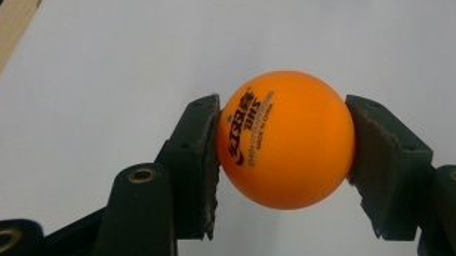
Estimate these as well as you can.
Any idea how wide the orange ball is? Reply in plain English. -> Best guess: 1.3 in.
